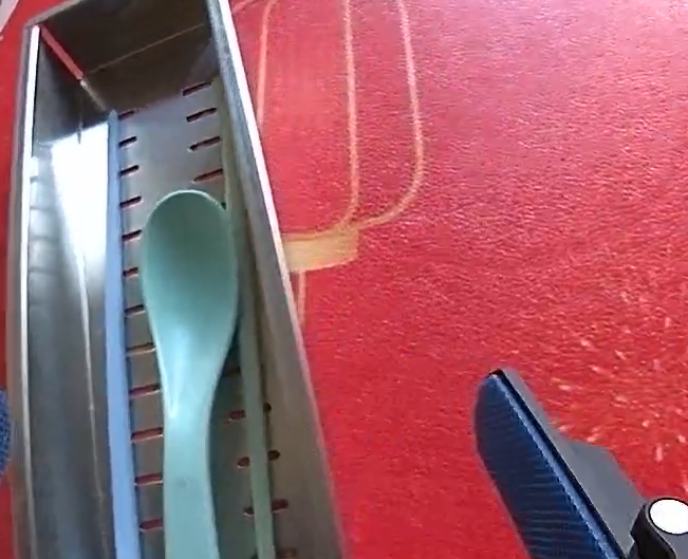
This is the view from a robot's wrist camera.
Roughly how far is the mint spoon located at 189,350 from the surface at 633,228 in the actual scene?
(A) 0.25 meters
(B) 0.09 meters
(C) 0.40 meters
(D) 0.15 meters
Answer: D
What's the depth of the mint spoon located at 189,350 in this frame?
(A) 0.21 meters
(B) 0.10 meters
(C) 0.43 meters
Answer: A
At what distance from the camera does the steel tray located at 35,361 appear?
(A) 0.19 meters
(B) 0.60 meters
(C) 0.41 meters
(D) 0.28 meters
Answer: A
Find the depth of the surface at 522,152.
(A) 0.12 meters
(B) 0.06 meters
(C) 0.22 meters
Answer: C
